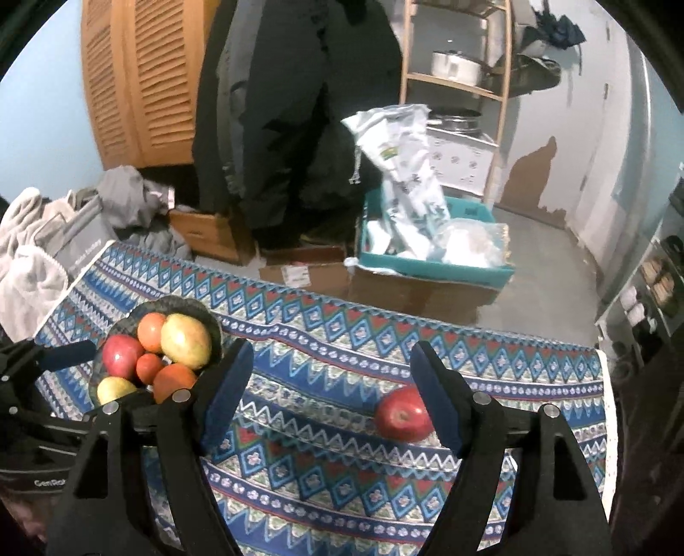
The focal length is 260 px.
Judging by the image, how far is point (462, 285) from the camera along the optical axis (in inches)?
20.37

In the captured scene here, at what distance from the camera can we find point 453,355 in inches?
12.81

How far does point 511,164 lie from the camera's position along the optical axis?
1188mm

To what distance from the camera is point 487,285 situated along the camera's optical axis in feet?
1.650

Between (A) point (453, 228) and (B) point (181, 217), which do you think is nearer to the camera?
(A) point (453, 228)

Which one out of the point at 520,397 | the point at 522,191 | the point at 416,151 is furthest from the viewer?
the point at 522,191

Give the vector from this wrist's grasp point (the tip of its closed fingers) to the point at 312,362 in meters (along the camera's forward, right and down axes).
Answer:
(0.194, -0.024, 0.073)

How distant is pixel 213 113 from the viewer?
505 mm

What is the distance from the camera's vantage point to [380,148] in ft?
1.521

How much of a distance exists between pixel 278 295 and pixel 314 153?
39.2 cm

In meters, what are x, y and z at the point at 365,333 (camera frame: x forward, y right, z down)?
(0.354, 0.048, 0.078)

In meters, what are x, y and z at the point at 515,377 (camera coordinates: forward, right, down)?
(0.295, 0.270, 0.147)

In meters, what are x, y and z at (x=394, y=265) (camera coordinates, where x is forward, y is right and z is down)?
(0.513, 0.127, -0.021)

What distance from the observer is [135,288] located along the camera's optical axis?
42.7 cm

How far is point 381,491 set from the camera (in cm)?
21.9

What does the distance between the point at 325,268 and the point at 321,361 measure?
0.455 metres

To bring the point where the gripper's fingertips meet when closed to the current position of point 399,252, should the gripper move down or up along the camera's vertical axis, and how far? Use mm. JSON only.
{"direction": "up", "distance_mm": 91}

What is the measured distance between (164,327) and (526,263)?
4.578 feet

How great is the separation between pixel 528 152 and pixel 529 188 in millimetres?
244

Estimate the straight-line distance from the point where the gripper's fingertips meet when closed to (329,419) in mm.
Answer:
198

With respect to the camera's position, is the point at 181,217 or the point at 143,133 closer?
the point at 143,133

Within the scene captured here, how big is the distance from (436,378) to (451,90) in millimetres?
1012

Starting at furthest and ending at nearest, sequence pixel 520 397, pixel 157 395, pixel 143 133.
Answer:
pixel 143 133 > pixel 520 397 > pixel 157 395

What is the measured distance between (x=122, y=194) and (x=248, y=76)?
22.88 inches

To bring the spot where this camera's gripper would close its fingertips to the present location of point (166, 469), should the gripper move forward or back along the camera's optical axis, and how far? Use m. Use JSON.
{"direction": "back", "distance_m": 0.087}

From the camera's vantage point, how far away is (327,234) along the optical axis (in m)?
0.909

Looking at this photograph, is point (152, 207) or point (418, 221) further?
point (152, 207)
